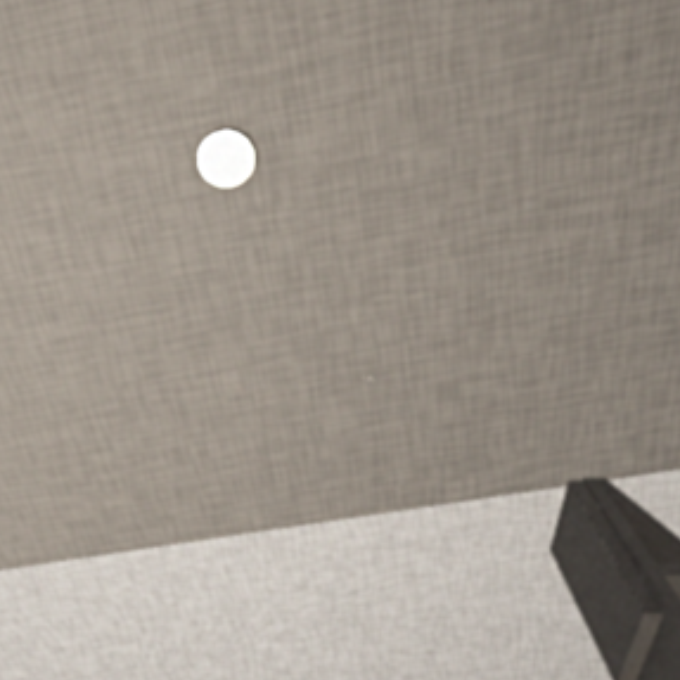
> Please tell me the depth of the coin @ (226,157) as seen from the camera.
Maybe 25.8 cm.
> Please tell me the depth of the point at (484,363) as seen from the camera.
Maybe 31.5 cm.
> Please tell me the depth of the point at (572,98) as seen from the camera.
Maybe 26.8 cm.
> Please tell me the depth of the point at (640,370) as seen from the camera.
Maybe 32.6 cm.
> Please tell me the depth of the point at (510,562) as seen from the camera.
Maybe 140.3 cm.
